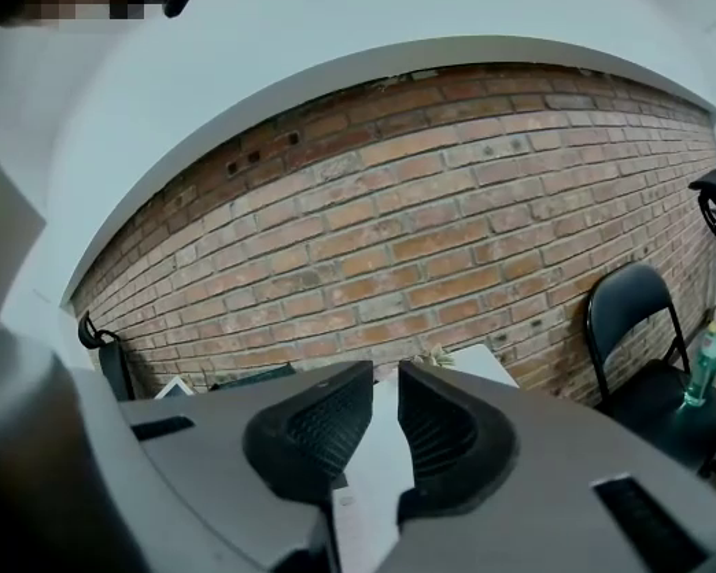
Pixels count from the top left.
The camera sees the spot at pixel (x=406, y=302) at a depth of 478 mm.
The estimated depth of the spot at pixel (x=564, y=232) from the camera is 364 mm.
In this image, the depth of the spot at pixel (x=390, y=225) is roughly 448 mm.
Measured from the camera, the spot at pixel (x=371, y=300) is 493 mm away.
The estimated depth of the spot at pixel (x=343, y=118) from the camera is 412 mm.
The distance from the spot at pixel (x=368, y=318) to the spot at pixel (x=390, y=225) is 228 mm.
